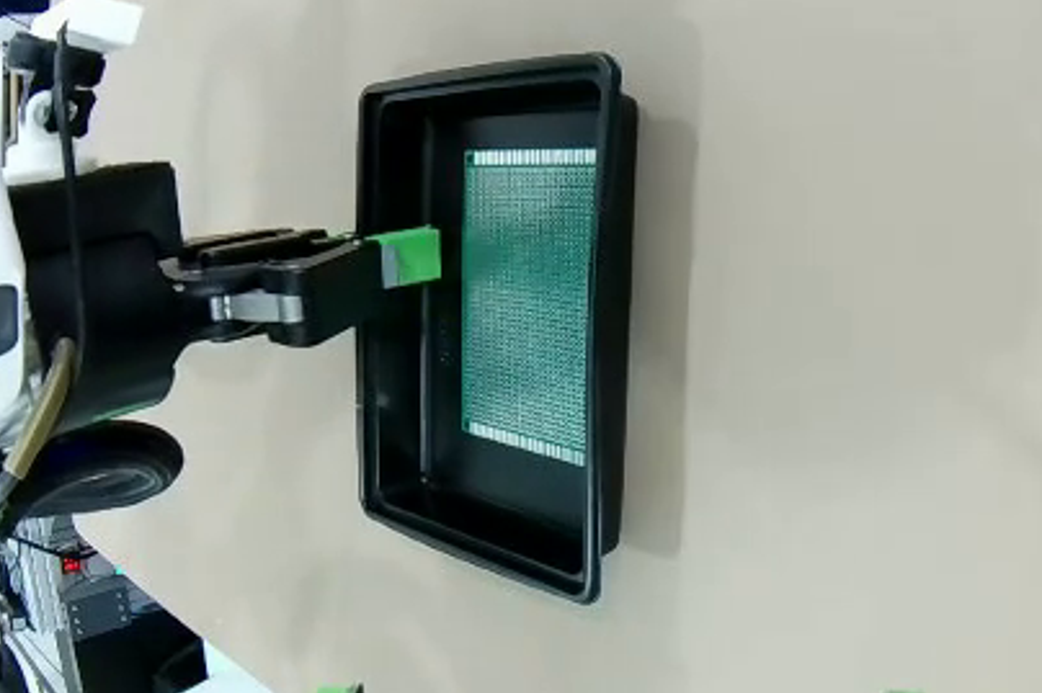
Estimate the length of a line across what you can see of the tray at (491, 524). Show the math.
Real size ≈ 18.9 cm
Edges: (480, 559), (500, 64)
Apparent size = sqrt((500 - 480)^2 + (559 - 64)^2) = 495 px
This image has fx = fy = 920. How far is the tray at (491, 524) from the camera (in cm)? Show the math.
Depth = focal length * real size / apparent size = 920 * 18.9 / 495 = 35.1 cm
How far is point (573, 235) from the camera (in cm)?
33.4
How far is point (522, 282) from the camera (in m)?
0.356
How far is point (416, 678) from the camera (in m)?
0.466
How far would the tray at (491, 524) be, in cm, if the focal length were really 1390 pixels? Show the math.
Depth = focal length * real size / apparent size = 1390 * 18.9 / 495 = 53.1 cm
